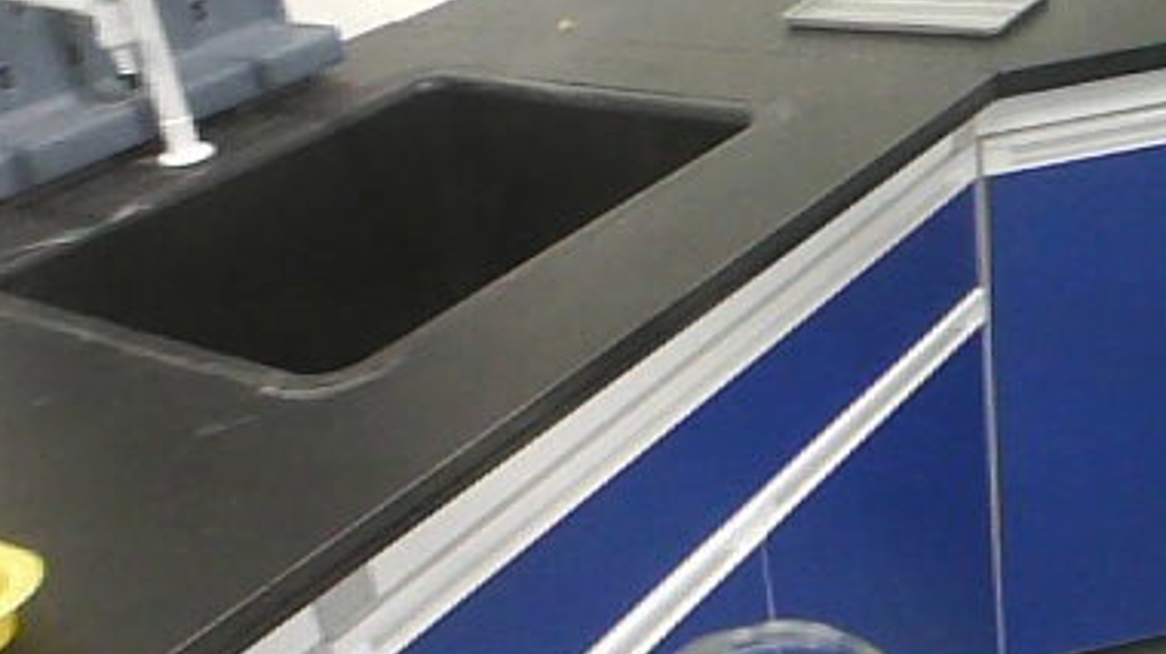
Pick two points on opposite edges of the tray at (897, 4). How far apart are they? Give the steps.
Physical size ≈ 23.6 cm
Opposite edges: (802, 2), (1032, 8)
Size in pixels = √((1032 - 802)² + (8 - 2)²) = 230 px
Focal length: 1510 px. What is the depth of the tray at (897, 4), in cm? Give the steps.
Distance from the camera = focal length × physical size / size in pixels = 1510 × 23.6 / 230 = 154.9 cm
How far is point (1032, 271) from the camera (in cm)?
142.9
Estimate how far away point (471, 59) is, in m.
1.506
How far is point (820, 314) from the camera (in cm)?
118.6
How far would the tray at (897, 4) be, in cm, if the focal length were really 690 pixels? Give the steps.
Distance from the camera = focal length × physical size / size in pixels = 690 × 23.6 / 230 = 70.8 cm
